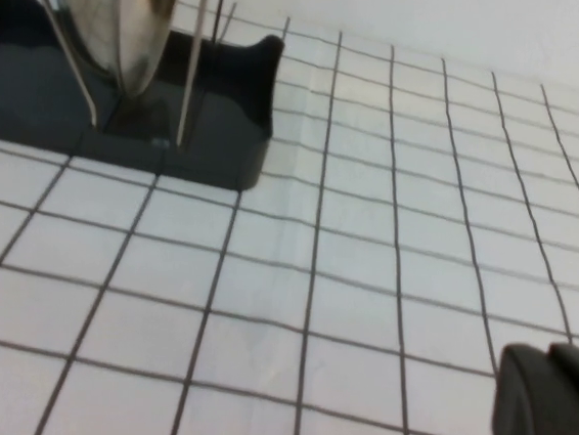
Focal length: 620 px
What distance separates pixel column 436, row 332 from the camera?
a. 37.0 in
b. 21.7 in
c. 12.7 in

c.

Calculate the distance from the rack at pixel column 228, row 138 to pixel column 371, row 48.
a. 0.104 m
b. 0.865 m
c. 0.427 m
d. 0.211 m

d.

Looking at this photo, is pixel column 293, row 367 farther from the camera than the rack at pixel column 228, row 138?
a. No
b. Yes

a.

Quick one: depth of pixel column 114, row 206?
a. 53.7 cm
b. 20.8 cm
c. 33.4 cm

c.

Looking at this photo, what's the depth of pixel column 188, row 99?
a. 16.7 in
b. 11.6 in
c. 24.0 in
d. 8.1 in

a.

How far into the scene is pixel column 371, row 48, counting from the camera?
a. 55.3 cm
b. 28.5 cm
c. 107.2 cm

a.

